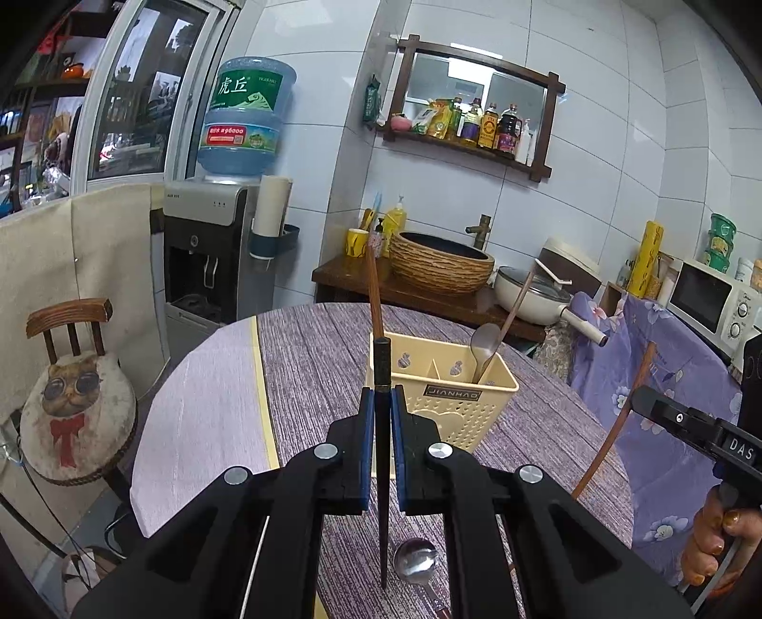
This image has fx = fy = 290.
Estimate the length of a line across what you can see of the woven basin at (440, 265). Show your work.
True size ~ 34.0 cm
Edge pixels: (389, 251), (487, 279)
Size in the image = sqrt((487 - 389)**2 + (279 - 251)**2) = 102 px
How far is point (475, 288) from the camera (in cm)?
94.0
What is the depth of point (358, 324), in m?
0.63
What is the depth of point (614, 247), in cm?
107.5
